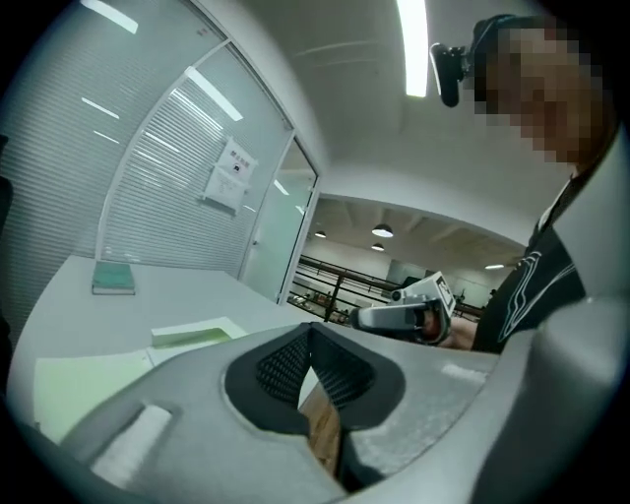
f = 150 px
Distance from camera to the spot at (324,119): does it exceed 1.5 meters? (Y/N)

Y

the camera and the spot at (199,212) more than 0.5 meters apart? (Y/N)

Y

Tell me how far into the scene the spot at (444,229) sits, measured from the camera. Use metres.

That's 3.94 meters.

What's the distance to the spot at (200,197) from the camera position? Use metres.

I'd estimate 0.84 meters.

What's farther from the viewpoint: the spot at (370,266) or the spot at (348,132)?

The farther one is the spot at (370,266).

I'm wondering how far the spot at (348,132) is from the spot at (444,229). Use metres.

I'd say 4.23 meters.

